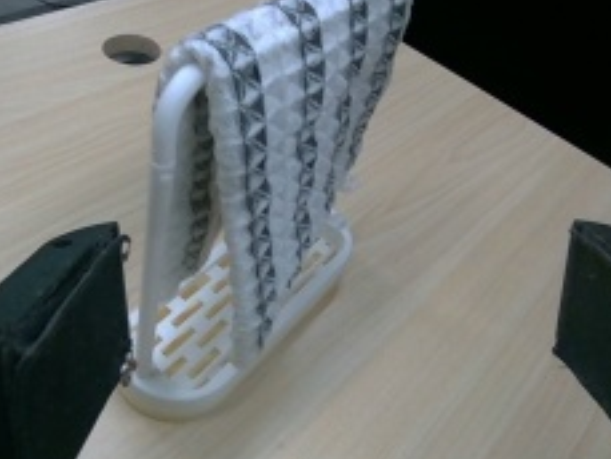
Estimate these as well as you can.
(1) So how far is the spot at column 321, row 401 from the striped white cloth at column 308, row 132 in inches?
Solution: 6 in
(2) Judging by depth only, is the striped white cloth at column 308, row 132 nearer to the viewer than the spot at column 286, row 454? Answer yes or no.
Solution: yes
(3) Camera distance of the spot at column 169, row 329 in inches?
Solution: 12 in
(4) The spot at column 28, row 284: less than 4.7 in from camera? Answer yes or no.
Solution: yes
